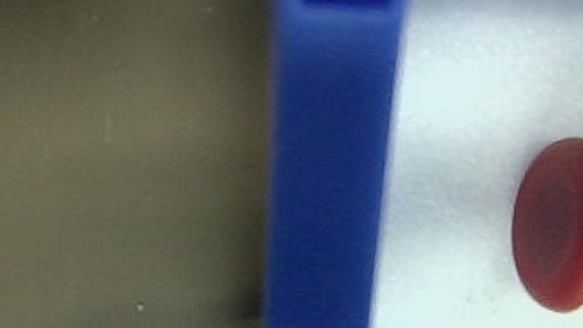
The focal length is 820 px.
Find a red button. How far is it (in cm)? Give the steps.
Location: (569, 224)
Endpoints: (569, 138), (569, 311)
Span in pixels = 311 - 138 = 173 px
Actual span ≈ 3.9 cm
Depth = focal length * actual span / span in pixels = 820 * 3.9 / 173 = 18.5 cm
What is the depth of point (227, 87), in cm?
26.8
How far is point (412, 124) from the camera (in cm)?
20.1
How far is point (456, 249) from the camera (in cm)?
20.9
